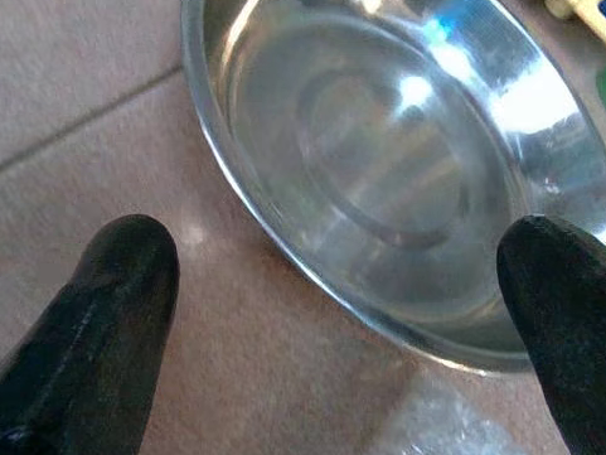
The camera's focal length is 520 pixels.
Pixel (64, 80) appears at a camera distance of 13 cm.
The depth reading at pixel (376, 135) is 18 cm.
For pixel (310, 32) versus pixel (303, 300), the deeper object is pixel (310, 32).
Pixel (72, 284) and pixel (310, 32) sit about 13 cm from each other.
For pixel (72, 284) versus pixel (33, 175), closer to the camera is pixel (72, 284).
